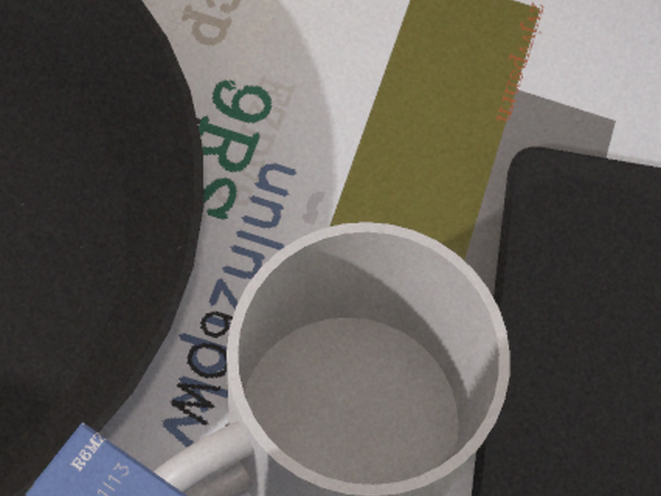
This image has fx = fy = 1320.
[request] Is the phone located at 595,374 further back in the scene than point 202,442? (yes/no)
[reply] Yes.
[request] the mug located at 352,385 further than 80 cm from cam
(yes/no)
[reply] No.
[request] In terms of distance from the camera, does point 571,2 exceed point 131,433? (yes/no)
[reply] Yes.
[request] Along the viewing direction, how far away is point 498,203 in cm? Roughly is fine.
[reply] ~47 cm.
[request] Is it the case that point 110,295 lies farther from the camera than point 86,479? (yes/no)
[reply] Yes.
